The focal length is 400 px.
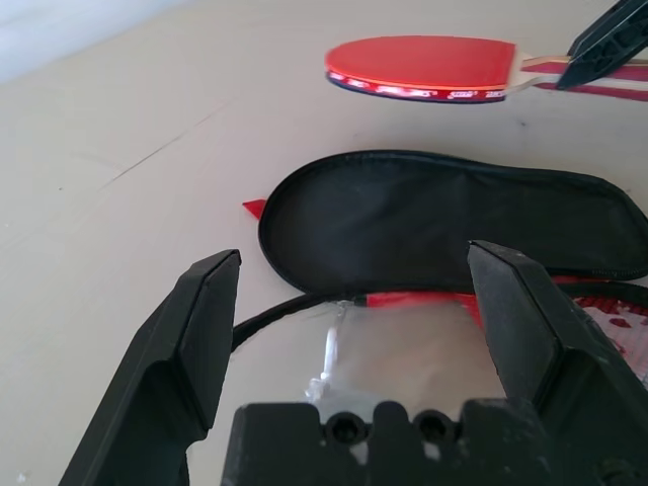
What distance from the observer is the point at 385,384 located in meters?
0.228

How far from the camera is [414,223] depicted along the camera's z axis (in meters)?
0.316

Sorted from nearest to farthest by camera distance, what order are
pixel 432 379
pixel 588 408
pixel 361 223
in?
pixel 588 408, pixel 432 379, pixel 361 223

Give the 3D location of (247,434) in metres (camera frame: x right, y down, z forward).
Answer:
(-0.012, 0.030, 0.062)

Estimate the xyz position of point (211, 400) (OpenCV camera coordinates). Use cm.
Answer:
(-2.6, 3.6, 9.2)

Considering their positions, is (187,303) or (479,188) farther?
(479,188)

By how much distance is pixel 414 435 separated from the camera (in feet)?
0.202

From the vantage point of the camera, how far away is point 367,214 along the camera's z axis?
33.3 cm

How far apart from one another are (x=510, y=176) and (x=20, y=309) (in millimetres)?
406

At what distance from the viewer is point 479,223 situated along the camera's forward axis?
303 mm

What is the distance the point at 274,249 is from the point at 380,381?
0.134 metres

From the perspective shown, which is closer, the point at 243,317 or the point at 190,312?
the point at 190,312

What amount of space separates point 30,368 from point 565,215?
39.3cm

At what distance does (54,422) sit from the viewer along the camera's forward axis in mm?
236

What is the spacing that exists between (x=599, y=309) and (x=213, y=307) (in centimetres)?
24.4

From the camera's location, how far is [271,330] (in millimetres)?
265

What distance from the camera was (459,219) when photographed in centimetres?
31.0

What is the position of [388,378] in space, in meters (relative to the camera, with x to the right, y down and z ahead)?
(0.037, 0.076, 0.231)

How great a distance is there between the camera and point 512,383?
90mm

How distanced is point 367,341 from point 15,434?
21.6 cm

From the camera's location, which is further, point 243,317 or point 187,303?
point 243,317

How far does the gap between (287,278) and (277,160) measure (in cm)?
17.1

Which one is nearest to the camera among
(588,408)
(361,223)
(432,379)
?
(588,408)
